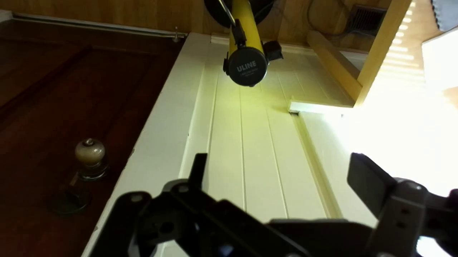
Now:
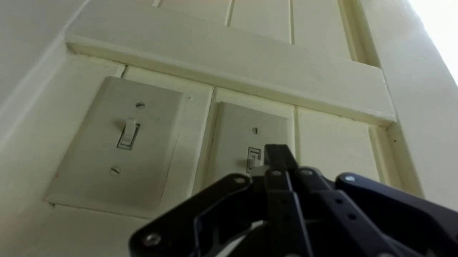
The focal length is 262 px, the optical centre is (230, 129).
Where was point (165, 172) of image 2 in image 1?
out of view
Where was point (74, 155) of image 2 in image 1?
out of view
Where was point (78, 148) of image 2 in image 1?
out of view
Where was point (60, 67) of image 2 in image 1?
out of view
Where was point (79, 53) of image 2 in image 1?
out of view
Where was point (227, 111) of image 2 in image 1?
out of view
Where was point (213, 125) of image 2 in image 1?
out of view
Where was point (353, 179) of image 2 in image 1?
on the gripper
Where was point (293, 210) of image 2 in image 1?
on the gripper
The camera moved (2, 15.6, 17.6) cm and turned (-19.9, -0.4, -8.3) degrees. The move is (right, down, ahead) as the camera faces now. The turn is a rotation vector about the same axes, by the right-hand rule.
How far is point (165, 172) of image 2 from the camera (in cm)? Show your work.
Match in image 1: out of view, so can't triangulate
Depth by eye: about 19.1 cm
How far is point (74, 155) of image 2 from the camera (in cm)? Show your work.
Match in image 1: out of view, so can't triangulate
Depth by eye: about 18.1 cm
